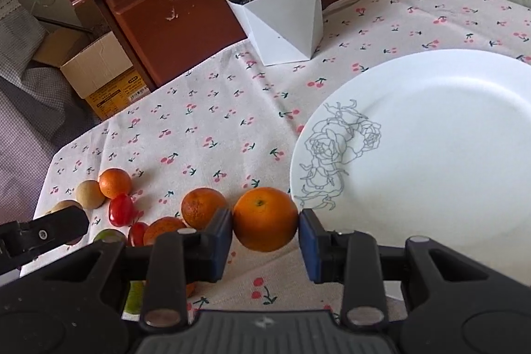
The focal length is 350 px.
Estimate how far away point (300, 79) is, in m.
0.329
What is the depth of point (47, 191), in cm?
34.8
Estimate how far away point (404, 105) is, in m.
0.242
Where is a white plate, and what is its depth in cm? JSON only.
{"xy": [465, 148], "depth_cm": 19.3}
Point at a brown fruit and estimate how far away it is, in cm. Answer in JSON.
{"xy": [89, 194], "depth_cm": 28.3}
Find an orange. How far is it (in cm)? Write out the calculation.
Location: (266, 215)
Edge pixels: (265, 187), (265, 251)
Span in pixels = 251 - 187 = 64 px
Real span ~ 2.7 cm
Distance from the camera = focal length * real span / span in pixels = 350 * 2.7 / 64 = 14.8 cm
